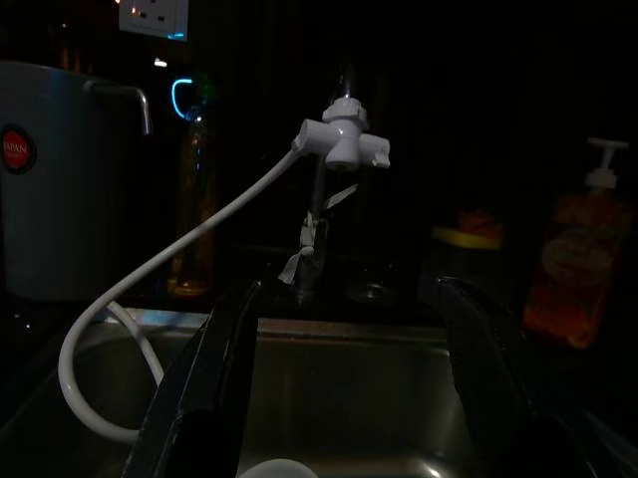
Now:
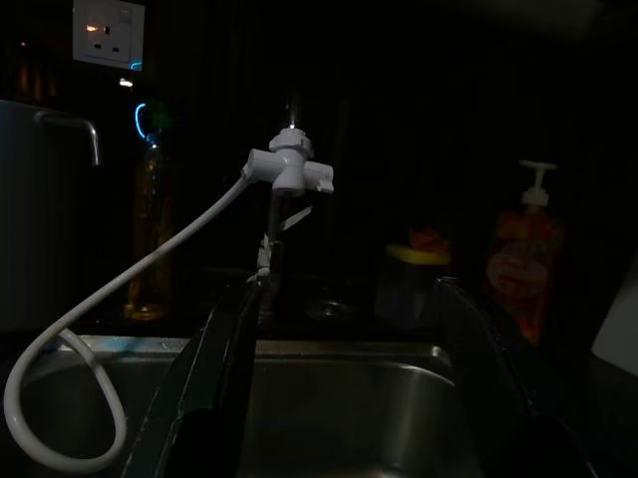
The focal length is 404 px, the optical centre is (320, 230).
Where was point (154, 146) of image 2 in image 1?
[198, 119]
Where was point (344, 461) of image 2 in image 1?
[384, 446]
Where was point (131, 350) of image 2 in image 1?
[174, 324]
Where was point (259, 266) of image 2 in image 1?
[302, 245]
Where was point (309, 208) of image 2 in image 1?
[354, 186]
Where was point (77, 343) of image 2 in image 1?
[123, 315]
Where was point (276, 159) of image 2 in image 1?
[331, 131]
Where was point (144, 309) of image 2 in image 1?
[185, 284]
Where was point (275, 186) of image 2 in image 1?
[329, 160]
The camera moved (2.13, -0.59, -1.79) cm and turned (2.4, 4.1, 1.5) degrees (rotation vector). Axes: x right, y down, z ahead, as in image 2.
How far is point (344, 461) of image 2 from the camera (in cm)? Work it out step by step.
Same point in image 1: (384, 446)
Lens distortion: small
Without the rotation = (384, 446) rotated by (-2.4, -4.1, -1.5) degrees = (362, 465)
Shift in x = 362 - 344 = 18 px
Pixels from centre = 362 - 320 = 42 px
Depth = (focal length * move right - pixels from centre * move ahead) / shift = (404 * 2.13 - 42 * (-1.79)) / 18 = (860.52 - (-75.18)) / 18 = 935.7 / 18 = 52.0 cm
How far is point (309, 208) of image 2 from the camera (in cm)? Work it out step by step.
Same point in image 1: (354, 186)
Lens distortion: small
Without the rotation = (354, 186) rotated by (-2.4, -4.1, -1.5) degrees = (324, 203)
Shift in x = 324 - 309 = 15 px
Pixels from centre = 324 - 320 = 4 px
Depth = (focal length * move right - pixels from centre * move ahead) / shift = (404 * 2.13 - 4 * (-1.79)) / 15 = (860.52 - (-7.16)) / 15 = 867.68 / 15 = 57.8 cm
